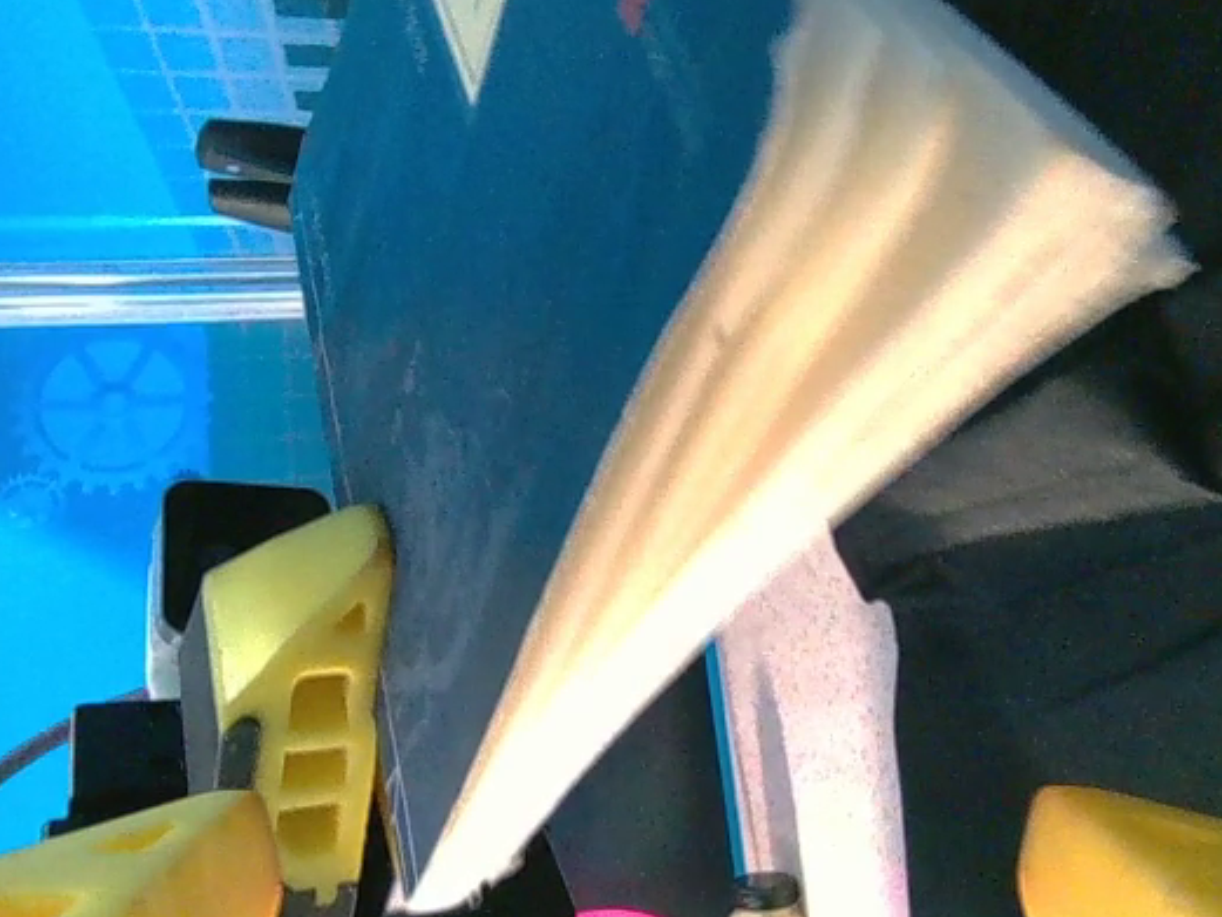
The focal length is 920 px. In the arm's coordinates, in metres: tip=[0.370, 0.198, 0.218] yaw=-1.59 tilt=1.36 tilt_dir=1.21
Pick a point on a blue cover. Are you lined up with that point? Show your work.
Blue cover: pixel (540, 277)
Going straight down, the gripper lands: right of the image
Offset right in the image ≈ -0.014 m
Offset up in the image ≈ 0.057 m
Image right, in the arm's axes = (cos(yaw), sin(yaw)) = (cos(-1.59), sin(-1.59)) = (-0.019, -1.000)
Image up, in the arm's axes = (-sin(yaw), cos(yaw)) = (1.000, -0.019)
Move = offset right × image right + offset up × image up = -0.014 × (-0.019, -1.000) + 0.057 × (1.000, -0.019) = (0.057, 0.013) m
New position = tip + move = (0.370, 0.198) + (0.057, 0.013) = (0.427, 0.211) m
Distance to move = √(0.057² + 0.013²) = 0.058 m
Lined up (within 0.02 m)? 0.058 ≥ 0.02, so no
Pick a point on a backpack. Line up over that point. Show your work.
Backpack: pixel (1195, 395)
Going straight down, the gripper lands: right of the image
Offset right in the image ≈ -0.071 m
Offset up in the image ≈ 0.042 m
Image right, in the arm's axes = (cos(yaw), sin(yaw)) = (cos(-1.59), sin(-1.59)) = (-0.019, -1.000)
Image up, in the arm's axes = (-sin(yaw), cos(yaw)) = (1.000, -0.019)
Move = offset right × image right + offset up × image up = -0.071 × (-0.019, -1.000) + 0.042 × (1.000, -0.019) = (0.043, 0.070) m
New position = tip + move = (0.370, 0.198) + (0.043, 0.070) = (0.413, 0.268) m
Distance to move = √(0.043² + 0.070²) = 0.082 m
Lined up to begin with (within 0.02 m)? 0.082 ≥ 0.02, so no
